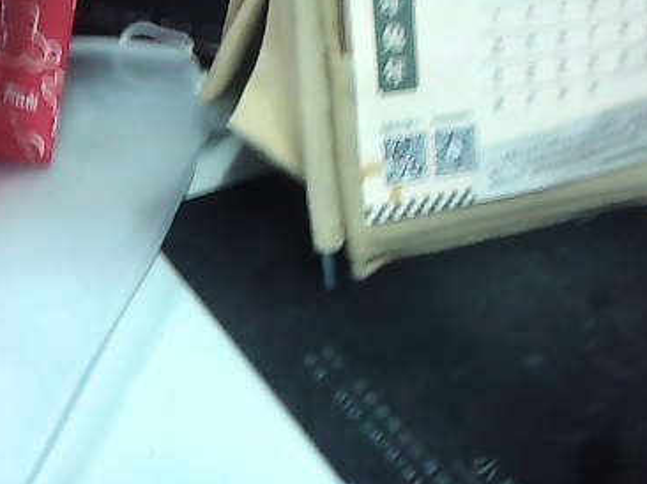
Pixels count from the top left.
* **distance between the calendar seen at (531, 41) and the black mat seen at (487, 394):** 5.3 inches
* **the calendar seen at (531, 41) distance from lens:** 12.0 inches
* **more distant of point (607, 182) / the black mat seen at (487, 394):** point (607, 182)
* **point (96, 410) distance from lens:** 9.5 inches
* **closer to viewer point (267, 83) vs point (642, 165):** point (267, 83)
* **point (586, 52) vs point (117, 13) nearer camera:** point (586, 52)
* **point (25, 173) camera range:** 12.6 inches
